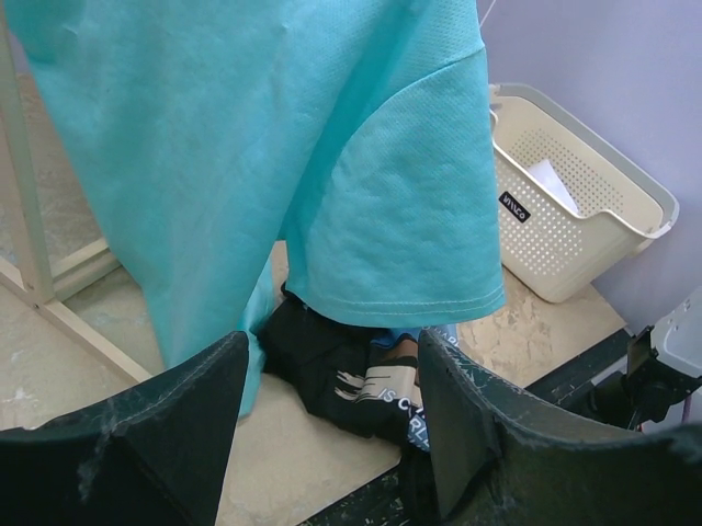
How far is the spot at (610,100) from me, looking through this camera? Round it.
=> 32 inches
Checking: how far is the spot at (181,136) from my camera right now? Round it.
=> 11 inches
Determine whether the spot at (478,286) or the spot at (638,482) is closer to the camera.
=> the spot at (638,482)
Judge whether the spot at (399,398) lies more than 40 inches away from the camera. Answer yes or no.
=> no
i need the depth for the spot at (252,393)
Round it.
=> 17 inches
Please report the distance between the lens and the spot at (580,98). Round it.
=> 34 inches
